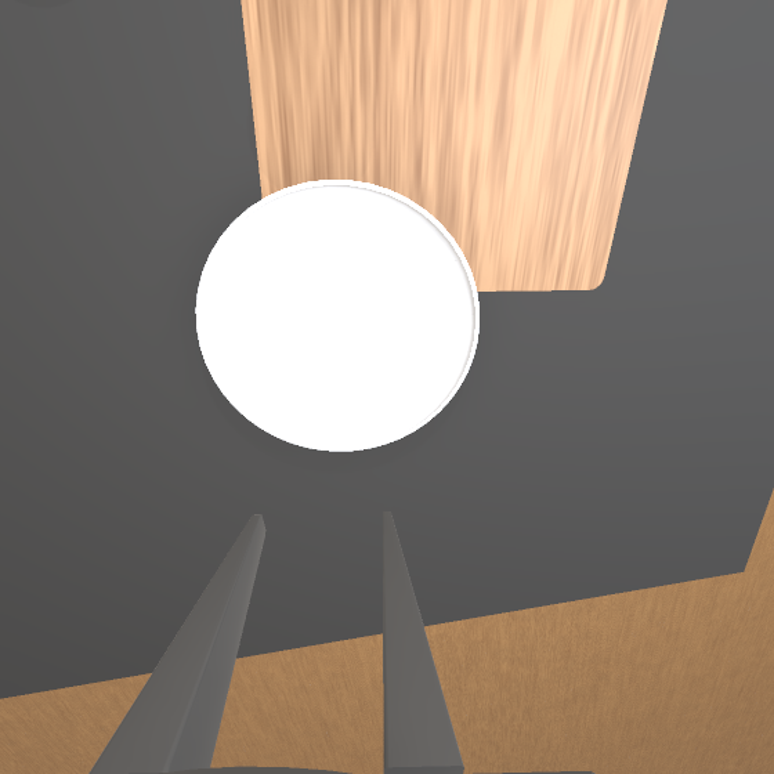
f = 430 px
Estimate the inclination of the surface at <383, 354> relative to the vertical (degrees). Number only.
90
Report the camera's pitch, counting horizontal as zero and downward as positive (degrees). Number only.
64
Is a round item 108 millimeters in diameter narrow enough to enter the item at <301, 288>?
Yes
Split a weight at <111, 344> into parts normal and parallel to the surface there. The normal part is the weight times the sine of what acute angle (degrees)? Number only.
90
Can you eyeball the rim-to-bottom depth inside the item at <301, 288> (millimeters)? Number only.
13
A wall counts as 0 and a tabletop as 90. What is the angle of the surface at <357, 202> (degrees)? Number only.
68
